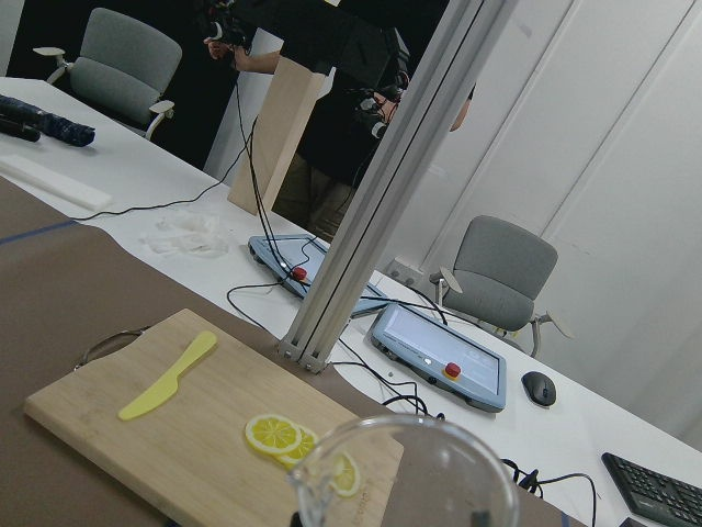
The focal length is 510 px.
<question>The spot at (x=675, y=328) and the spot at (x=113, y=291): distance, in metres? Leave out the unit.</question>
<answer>2.55</answer>
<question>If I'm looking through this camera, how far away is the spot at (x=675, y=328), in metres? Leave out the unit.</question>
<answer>2.40</answer>
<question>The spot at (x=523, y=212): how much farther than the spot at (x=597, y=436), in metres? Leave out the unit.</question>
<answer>1.32</answer>
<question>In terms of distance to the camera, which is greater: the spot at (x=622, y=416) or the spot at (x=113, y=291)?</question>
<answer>spot at (x=622, y=416)</answer>
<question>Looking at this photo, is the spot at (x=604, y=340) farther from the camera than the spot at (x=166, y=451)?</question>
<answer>Yes</answer>
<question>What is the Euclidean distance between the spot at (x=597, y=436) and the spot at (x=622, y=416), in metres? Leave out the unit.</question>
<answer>0.20</answer>
